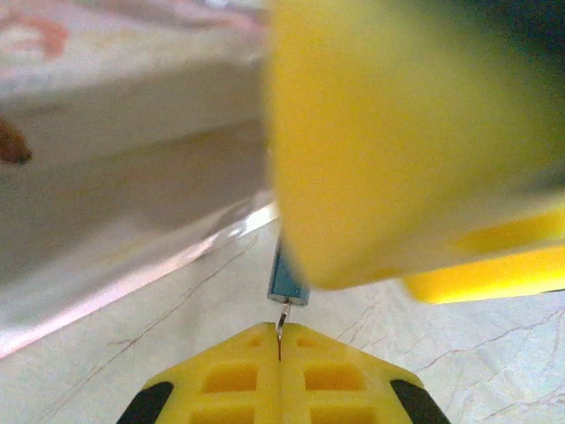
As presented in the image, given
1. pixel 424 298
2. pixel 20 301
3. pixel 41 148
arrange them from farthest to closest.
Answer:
pixel 41 148
pixel 20 301
pixel 424 298

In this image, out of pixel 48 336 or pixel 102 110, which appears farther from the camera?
pixel 102 110

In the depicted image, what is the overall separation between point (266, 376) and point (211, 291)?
0.065 meters

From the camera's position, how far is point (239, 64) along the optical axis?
0.198 meters

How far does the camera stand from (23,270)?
0.114 m

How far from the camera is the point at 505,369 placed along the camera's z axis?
0.457 feet

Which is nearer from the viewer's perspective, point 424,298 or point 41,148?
point 424,298

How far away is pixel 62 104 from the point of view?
0.461 feet

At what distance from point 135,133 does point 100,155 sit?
0.061 feet

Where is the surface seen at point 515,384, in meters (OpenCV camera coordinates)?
(0.094, 0.068, 0.136)

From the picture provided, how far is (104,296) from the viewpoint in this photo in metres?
0.116

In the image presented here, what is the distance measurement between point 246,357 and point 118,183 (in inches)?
3.87

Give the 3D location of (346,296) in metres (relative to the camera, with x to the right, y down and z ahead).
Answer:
(0.028, 0.034, 0.140)

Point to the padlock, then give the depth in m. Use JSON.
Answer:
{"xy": [287, 283], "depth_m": 0.091}

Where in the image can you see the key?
[282,316]

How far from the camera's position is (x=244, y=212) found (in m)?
0.152

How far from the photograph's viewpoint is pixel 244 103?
0.623ft

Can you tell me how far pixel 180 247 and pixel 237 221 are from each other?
1.05 inches

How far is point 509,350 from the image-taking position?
145mm
